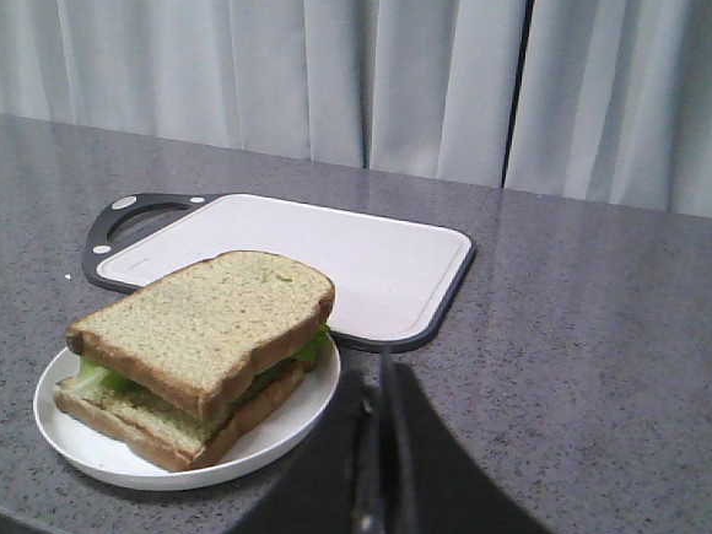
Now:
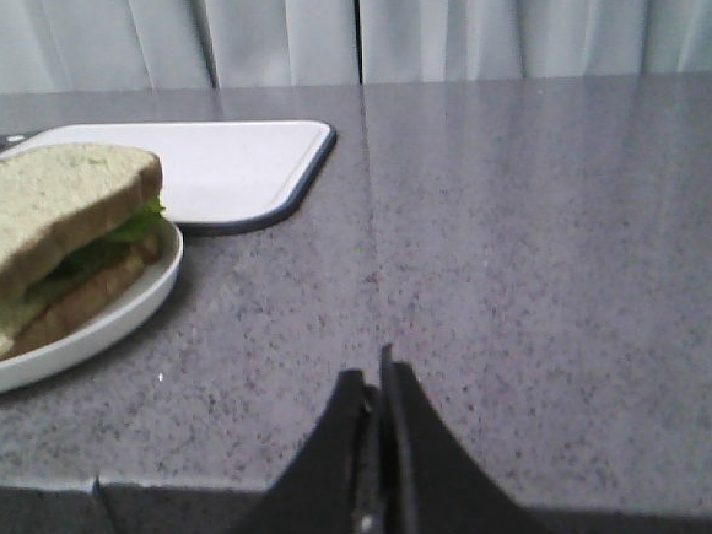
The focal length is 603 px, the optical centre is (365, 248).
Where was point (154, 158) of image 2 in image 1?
[330, 286]
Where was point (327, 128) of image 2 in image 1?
[468, 243]
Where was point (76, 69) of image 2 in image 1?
[249, 131]
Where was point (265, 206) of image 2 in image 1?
[408, 329]
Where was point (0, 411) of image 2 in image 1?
[184, 508]
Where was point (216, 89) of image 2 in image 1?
[367, 170]
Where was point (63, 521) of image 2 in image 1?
out of view
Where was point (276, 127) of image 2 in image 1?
[421, 231]
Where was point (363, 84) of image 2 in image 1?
[504, 188]
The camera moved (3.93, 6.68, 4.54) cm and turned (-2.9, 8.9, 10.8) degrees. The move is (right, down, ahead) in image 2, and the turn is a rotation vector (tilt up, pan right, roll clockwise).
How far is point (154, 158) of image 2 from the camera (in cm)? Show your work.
In image 1: (330, 286)
Lens distortion: small
Without the rotation = (330, 286) rotated by (2.9, -8.9, -10.8) degrees = (240, 271)
Parallax in y = 271 - 158 = 113 px
Pixels from centre = 271 - 248 = 23 px
Depth = (focal length · move down - pixels from centre · move ahead) / parallax = (603 · 6.68 - 23 · 4.54) / 113 = (4028.04 - 104.42) / 113 = 3923.62 / 113 = 34.7 cm
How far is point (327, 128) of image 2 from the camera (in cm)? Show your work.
In image 1: (468, 243)
Lens distortion: small
Without the rotation = (468, 243) rotated by (2.9, -8.9, -10.8) degrees = (368, 203)
Parallax in y = 203 - 128 = 75 px
Pixels from centre = 203 - 248 = -45 px
Depth = (focal length · move down - pixels from centre · move ahead) / parallax = (603 · 6.68 - (-45) · 4.54) / 75 = (4028.04 - (-204.3)) / 75 = 4232.34 / 75 = 56.4 cm
